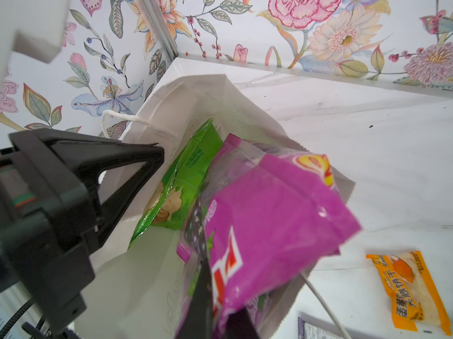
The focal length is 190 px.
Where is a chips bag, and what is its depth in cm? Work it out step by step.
Location: (408, 283)
Edge pixels: (392, 302), (434, 284)
Span in pixels = sqrt((434 - 392)^2 + (302 - 284)^2) = 46 px
Physical span: about 6.7 cm
Depth = focal length * physical span / span in pixels = 190 * 6.7 / 46 = 27.7 cm
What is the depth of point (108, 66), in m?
0.560
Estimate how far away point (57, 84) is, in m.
0.466
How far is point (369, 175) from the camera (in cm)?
37.3
